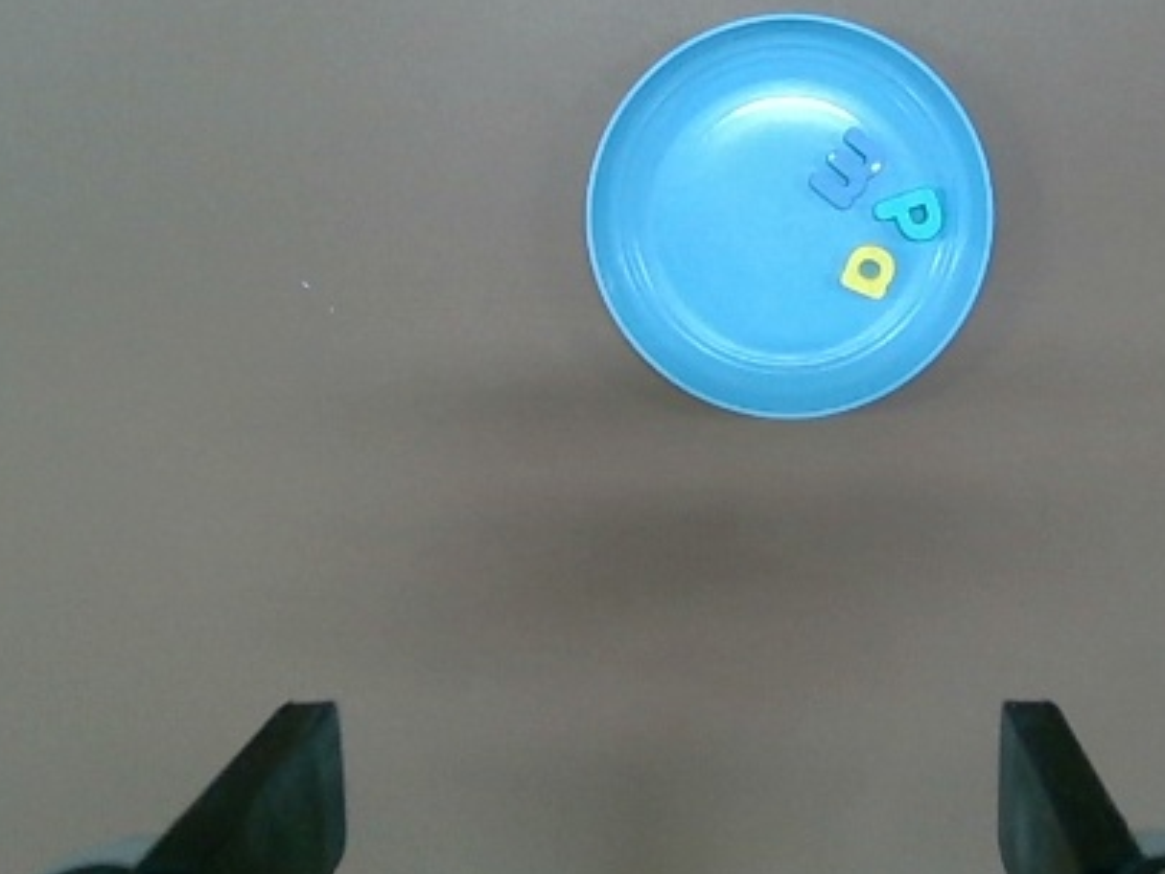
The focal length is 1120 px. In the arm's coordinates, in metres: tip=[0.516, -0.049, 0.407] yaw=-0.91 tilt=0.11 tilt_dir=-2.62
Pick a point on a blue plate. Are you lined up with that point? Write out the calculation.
Blue plate: at (789, 179)
Spot straight below the gripper: (737, 268)
Error right in the image ≈ 0.027 m
Error up in the image ≈ 0.044 m
Image right, in the arm's axes = (cos(yaw), sin(yaw)) = (cos(-0.91), sin(-0.91)) = (0.614, -0.790)
Image up, in the arm's axes = (-sin(yaw), cos(yaw)) = (0.790, 0.614)
Move = error right * image right + error up * image up = 0.027 * (0.614, -0.790) + 0.044 * (0.790, 0.614) = (0.051, 0.006) m
New position = tip + move = (0.516, -0.049) + (0.051, 0.006) = (0.567, -0.043) m
Distance to move = sqrt(0.051^2 + 0.006^2) = 0.051 m
Lined up (within 0.02 m)? 0.051 >= 0.02, so no
